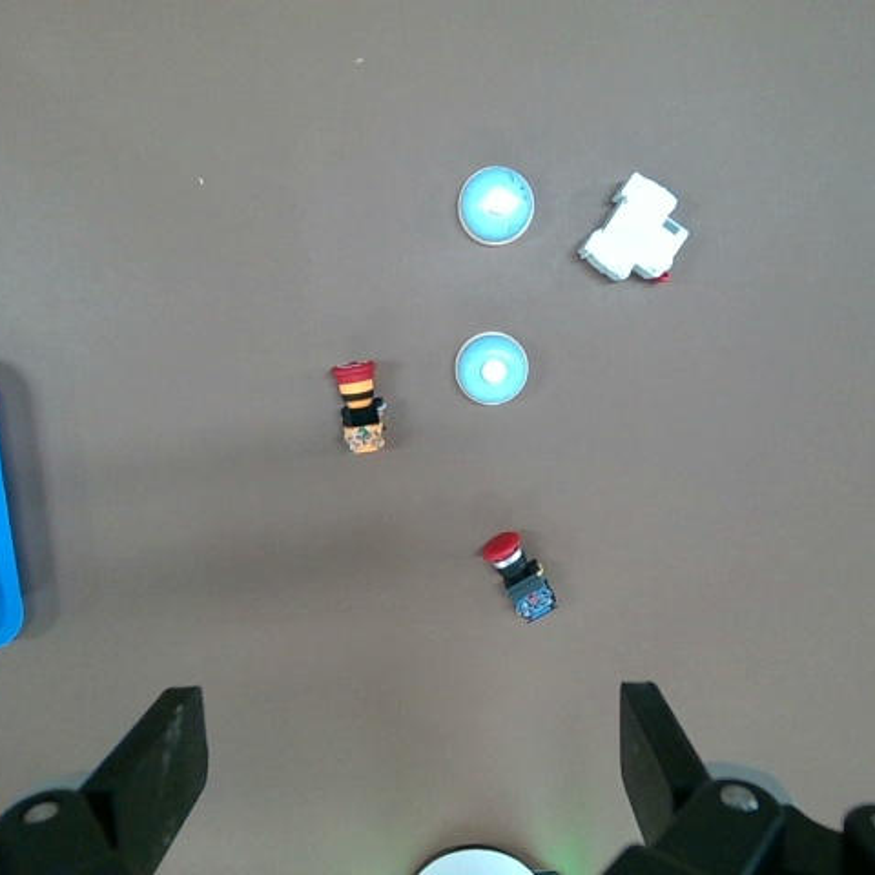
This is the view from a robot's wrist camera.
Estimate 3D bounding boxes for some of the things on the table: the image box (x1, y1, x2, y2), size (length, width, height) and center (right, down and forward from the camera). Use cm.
- light blue bowl: [458, 166, 534, 246]; [6.2, 6.1, 1.8]; [4.9, -19.5, 59.6] cm
- light blue bowl: [456, 332, 529, 405]; [5.9, 5.9, 3.3]; [4.5, -5.9, 61.2] cm
- toy figure: [481, 532, 558, 623]; [7.8, 3.8, 3.2]; [7.6, 12.4, 64.3] cm

